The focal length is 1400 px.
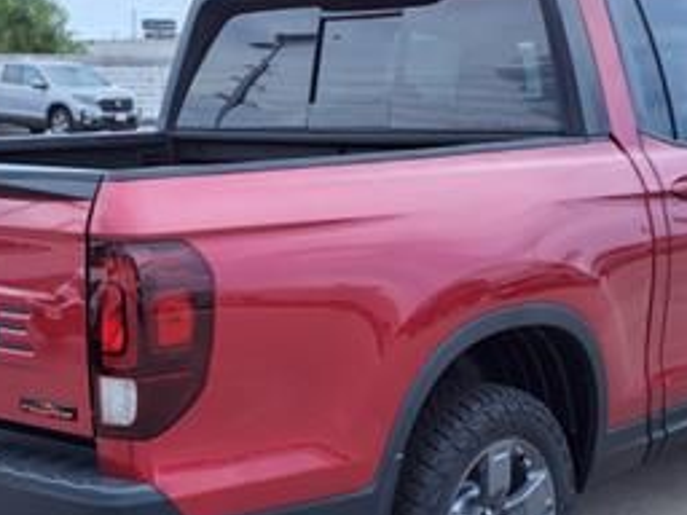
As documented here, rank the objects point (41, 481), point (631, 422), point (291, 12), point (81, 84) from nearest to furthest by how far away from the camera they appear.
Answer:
point (41, 481) → point (631, 422) → point (291, 12) → point (81, 84)

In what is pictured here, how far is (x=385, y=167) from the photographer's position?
3.26 m

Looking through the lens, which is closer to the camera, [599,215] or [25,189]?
[25,189]

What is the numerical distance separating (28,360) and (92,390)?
0.19 m

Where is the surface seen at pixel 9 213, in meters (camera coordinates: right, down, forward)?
(-0.68, -0.09, 2.88)

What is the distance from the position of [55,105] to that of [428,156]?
27.4m

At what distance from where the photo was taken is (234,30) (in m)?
5.04

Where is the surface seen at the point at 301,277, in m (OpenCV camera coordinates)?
(-0.09, 0.04, 2.97)

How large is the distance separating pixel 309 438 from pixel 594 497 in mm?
2535

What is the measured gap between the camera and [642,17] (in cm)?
443

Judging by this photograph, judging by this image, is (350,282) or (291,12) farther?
(291,12)

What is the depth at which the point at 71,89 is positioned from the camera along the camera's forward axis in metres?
30.3

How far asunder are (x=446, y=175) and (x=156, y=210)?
910 mm

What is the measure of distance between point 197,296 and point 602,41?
74.4 inches

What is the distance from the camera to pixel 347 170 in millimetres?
3157

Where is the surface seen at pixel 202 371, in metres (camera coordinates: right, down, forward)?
(-0.28, 0.23, 2.80)

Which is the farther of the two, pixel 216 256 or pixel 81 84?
pixel 81 84

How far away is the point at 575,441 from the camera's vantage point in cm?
403

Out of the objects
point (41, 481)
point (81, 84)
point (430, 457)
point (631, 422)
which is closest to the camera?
point (41, 481)

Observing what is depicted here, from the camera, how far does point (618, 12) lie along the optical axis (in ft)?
14.2

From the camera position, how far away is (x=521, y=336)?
3785 millimetres

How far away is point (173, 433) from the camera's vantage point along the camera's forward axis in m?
2.79

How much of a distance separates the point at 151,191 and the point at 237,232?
0.67ft
